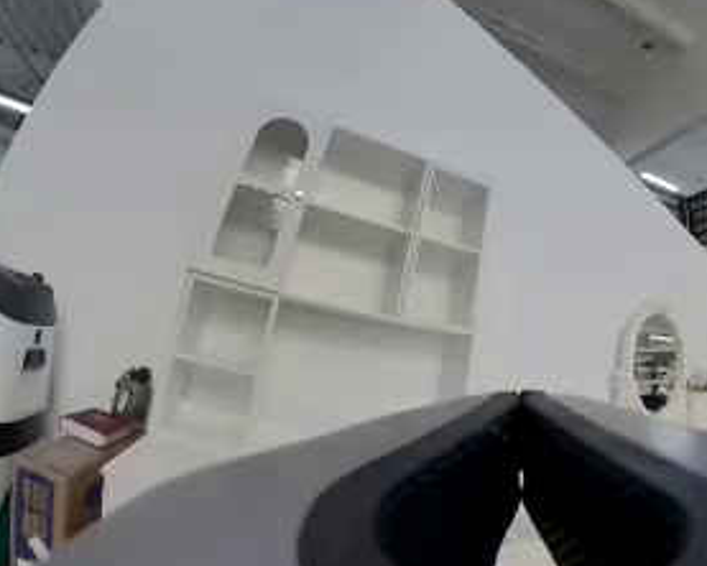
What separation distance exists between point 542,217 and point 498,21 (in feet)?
14.74

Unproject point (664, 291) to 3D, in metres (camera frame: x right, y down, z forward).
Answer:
(1.814, 0.132, 1.811)

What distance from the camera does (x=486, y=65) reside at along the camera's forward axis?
1.89m

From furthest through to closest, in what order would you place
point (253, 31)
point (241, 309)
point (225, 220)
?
point (253, 31) > point (241, 309) > point (225, 220)

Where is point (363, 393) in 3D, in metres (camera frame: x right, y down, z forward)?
(0.028, 0.439, 1.586)

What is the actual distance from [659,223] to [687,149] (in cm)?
435.1

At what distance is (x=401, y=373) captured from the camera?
5.289 ft

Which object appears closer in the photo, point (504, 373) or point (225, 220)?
point (225, 220)

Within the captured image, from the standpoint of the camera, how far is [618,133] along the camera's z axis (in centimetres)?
507.2

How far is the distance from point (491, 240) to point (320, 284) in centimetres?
79.4

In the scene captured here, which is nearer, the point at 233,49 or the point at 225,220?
the point at 225,220

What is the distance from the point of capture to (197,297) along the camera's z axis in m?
1.37

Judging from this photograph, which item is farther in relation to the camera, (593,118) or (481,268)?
(593,118)

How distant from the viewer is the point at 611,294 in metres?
1.76

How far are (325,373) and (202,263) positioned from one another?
0.62m

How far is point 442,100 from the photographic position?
1802 mm

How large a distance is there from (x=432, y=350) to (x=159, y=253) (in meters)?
1.15

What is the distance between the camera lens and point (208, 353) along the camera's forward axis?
1.54 metres

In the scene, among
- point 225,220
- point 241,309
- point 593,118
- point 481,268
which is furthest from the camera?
point 593,118

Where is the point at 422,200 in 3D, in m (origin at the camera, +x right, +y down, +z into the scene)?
(0.251, -0.313, 1.443)

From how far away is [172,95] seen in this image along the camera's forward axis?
166.2 centimetres

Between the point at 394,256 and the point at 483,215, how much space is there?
404mm

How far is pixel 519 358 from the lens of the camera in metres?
1.65
